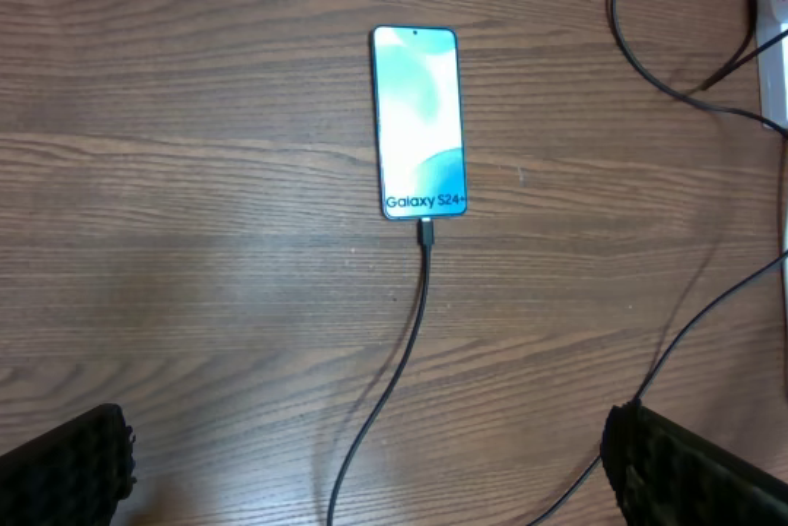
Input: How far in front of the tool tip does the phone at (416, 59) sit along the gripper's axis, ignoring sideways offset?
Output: About 35.5 cm along the axis.
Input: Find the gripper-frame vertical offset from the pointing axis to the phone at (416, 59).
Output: Shift 5.2 cm up.
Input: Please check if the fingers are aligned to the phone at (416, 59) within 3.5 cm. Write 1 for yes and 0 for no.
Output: 0
